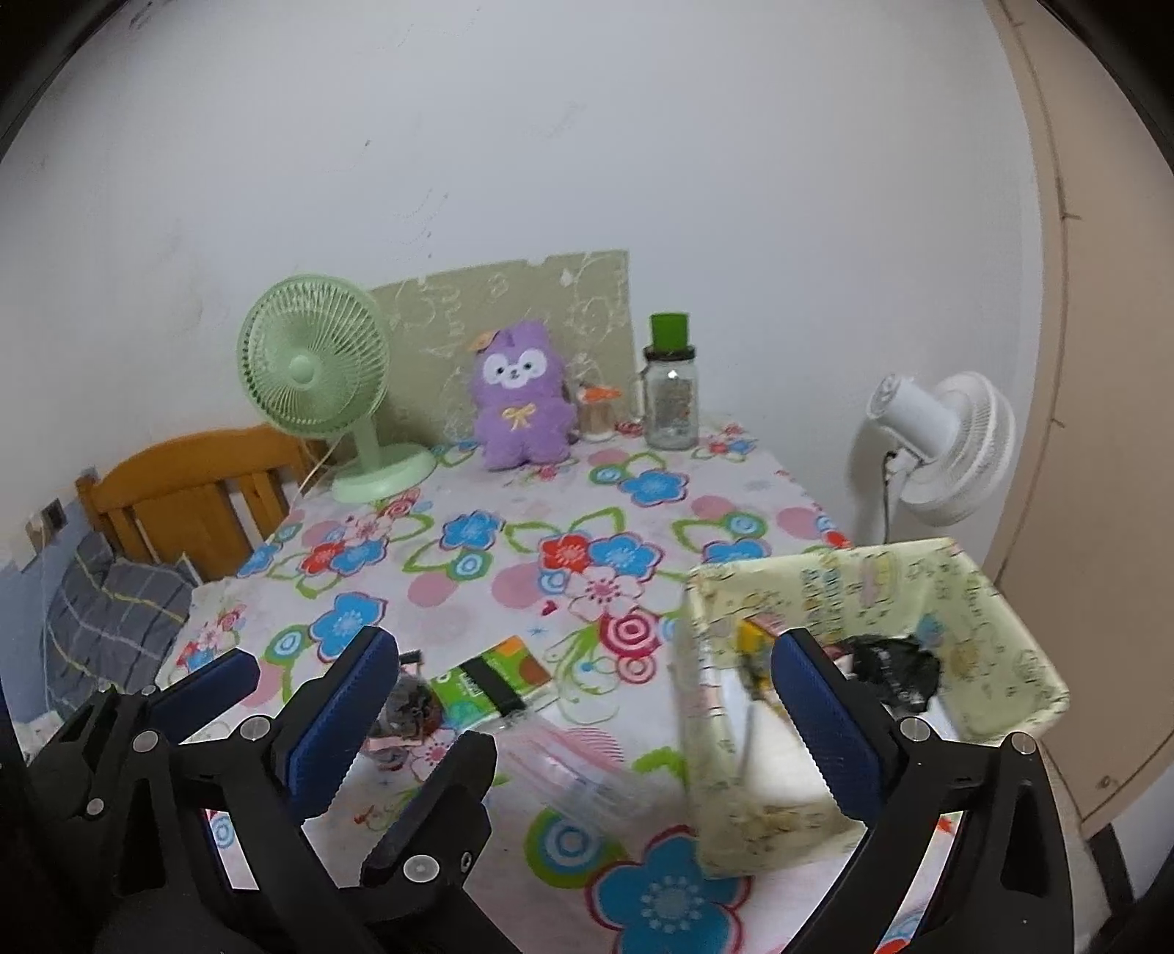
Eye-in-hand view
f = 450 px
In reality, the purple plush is 12.8 cm wide.
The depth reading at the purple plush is 59.4 cm.
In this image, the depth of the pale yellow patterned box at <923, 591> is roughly 24.4 cm.
